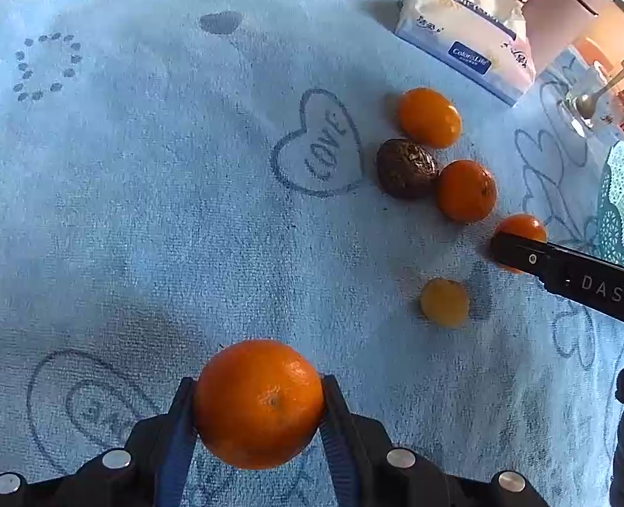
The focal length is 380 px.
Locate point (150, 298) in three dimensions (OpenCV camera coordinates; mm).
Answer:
(-73, 20, 160)

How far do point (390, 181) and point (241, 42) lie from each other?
0.14 meters

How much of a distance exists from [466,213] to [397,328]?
0.273ft

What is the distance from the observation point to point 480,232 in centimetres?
23.5

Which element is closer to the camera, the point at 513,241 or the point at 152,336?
the point at 152,336

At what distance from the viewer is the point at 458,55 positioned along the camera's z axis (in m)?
0.28

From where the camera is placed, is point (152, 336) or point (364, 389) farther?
point (364, 389)

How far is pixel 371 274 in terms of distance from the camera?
0.20 m

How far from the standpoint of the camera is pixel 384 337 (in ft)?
0.62

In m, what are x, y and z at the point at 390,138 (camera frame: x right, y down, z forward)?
(0.053, -0.076, 0.238)

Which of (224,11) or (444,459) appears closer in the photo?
(444,459)

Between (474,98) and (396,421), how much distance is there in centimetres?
26.1

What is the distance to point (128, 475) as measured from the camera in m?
0.06

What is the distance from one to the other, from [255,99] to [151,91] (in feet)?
0.20

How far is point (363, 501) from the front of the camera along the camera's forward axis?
0.211 ft

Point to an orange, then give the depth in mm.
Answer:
(259, 405), 92 mm

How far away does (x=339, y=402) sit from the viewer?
100 millimetres

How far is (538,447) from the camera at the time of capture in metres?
0.20
